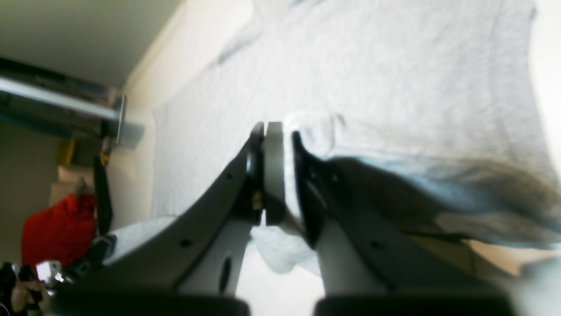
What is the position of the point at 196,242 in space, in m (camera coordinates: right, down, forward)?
(-0.020, 0.020, 0.057)

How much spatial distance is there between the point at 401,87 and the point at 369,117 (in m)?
0.03

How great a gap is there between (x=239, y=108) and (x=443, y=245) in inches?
12.04

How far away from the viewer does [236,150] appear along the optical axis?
36.2 centimetres

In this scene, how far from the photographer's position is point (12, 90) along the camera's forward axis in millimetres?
797

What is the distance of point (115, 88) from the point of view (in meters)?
1.03

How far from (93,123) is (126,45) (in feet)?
1.65

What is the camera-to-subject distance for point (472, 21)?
0.553 ft

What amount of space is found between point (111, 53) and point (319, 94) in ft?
3.00

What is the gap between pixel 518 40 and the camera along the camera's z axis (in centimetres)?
14.9

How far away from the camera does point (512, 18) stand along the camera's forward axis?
0.15 m

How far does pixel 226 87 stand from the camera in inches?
16.10

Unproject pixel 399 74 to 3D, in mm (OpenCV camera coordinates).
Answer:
(99, -71, 201)

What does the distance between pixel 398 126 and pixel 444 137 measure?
33mm

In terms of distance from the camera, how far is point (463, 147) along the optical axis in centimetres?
16.0

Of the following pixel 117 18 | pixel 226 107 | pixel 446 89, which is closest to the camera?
pixel 446 89

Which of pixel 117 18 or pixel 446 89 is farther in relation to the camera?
pixel 117 18

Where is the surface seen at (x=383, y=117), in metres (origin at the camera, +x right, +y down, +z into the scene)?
(0.087, -0.035, 0.204)

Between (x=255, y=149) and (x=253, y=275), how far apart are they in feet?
0.80

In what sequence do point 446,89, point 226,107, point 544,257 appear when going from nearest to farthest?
point 544,257 → point 446,89 → point 226,107

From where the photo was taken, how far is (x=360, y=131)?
8.02 inches

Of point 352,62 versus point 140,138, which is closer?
point 352,62

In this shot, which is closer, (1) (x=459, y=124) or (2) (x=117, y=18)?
(1) (x=459, y=124)
